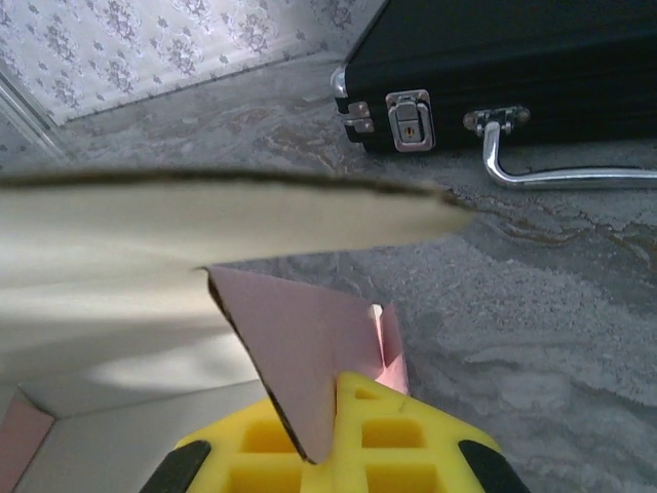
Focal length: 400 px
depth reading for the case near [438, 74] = 8.9 inches.
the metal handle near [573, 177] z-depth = 8.1 inches.
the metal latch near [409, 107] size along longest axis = 1.5 inches.
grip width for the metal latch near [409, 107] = 1.0 inches.
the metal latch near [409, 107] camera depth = 9.4 inches.
